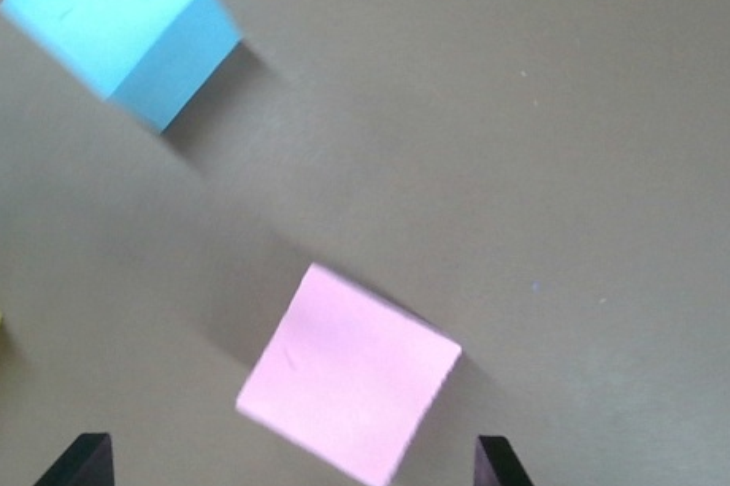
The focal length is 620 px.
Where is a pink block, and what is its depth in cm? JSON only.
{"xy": [346, 380], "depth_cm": 22.1}
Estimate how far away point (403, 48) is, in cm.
28.5
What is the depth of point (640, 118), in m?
0.274
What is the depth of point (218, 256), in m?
0.288
